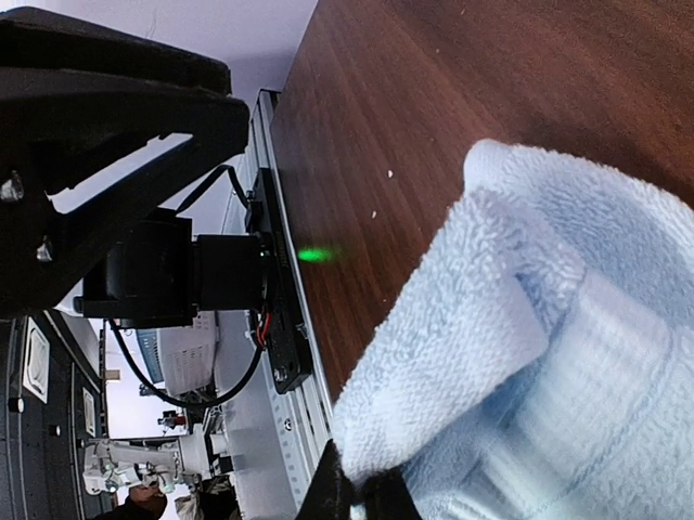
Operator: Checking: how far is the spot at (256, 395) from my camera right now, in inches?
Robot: 15.0 in
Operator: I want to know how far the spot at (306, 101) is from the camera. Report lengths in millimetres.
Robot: 264 mm
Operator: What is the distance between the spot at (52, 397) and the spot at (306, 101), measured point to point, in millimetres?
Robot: 5533 mm
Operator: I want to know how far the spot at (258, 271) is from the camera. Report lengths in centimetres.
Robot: 28.1 cm
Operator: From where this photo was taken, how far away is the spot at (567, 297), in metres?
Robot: 0.057 m
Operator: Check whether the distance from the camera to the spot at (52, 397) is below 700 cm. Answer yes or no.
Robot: yes
